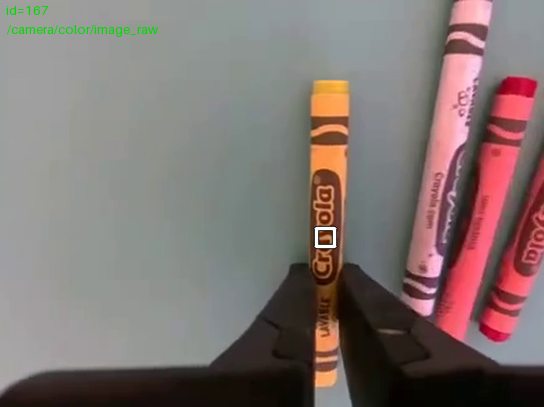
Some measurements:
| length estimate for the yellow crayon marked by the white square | 3.0 inches |
